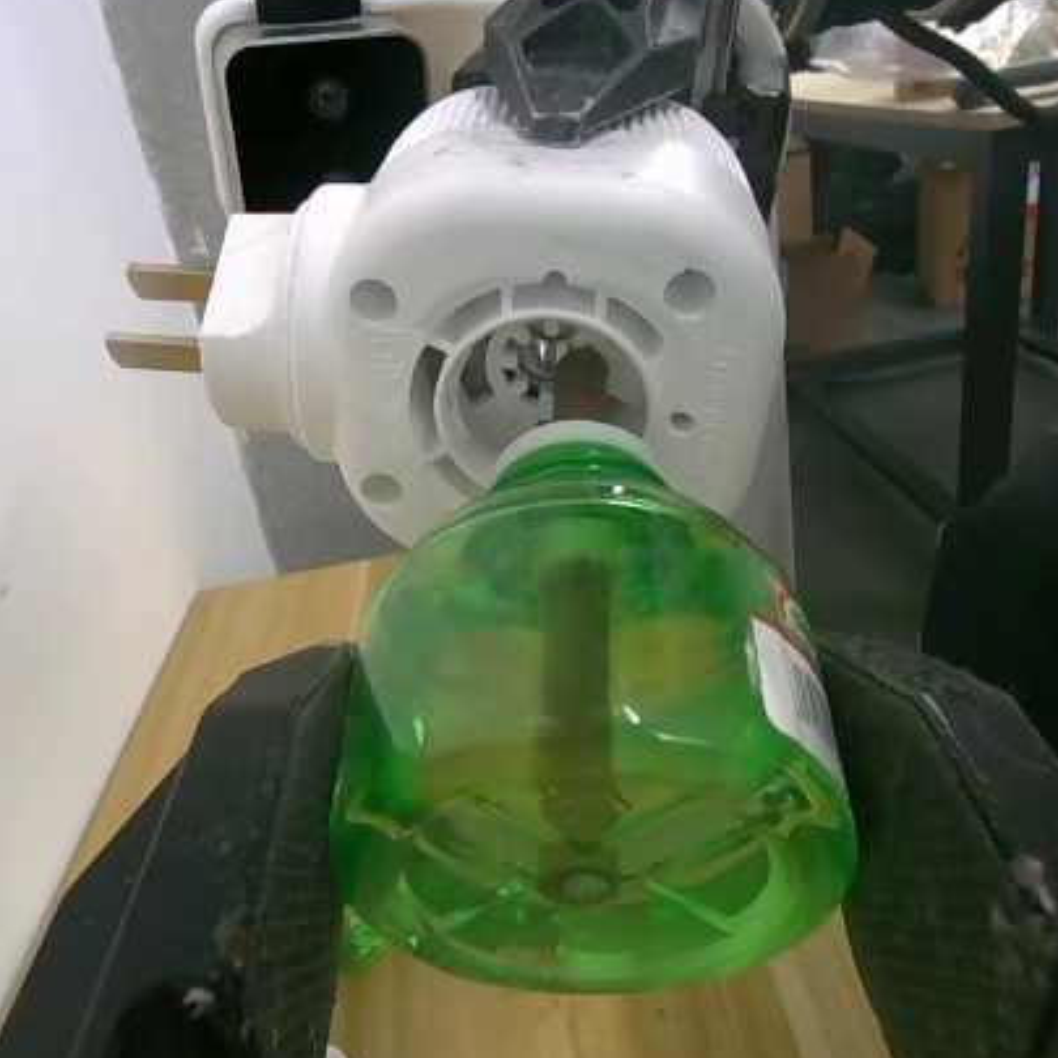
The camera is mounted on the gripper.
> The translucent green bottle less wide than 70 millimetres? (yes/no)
Yes
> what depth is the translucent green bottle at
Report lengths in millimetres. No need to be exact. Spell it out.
Seventy-seven millimetres
